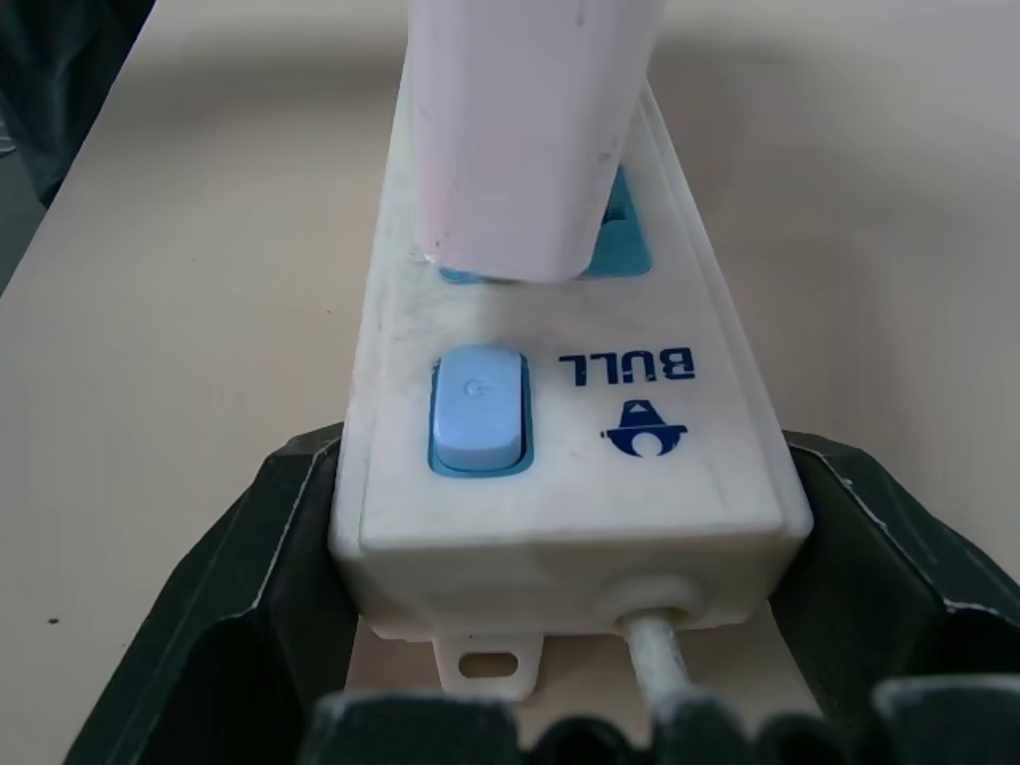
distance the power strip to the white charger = 4 centimetres.
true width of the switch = 1 centimetre.
